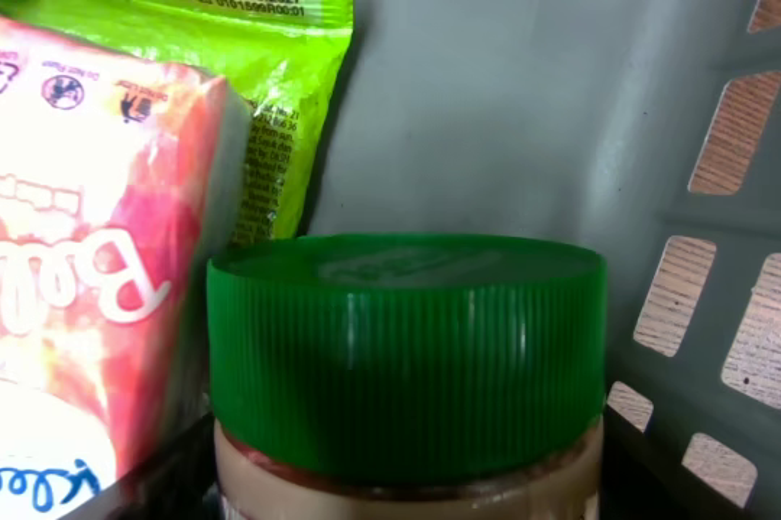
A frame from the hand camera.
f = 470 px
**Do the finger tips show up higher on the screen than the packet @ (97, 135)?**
No.

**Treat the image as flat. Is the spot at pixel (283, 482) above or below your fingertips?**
Below.

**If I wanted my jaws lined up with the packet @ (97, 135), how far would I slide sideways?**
Left: 1.8 inches.

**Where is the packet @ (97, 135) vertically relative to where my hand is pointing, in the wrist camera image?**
Up: 2.3 inches.

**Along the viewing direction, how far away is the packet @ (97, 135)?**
2.7 inches.

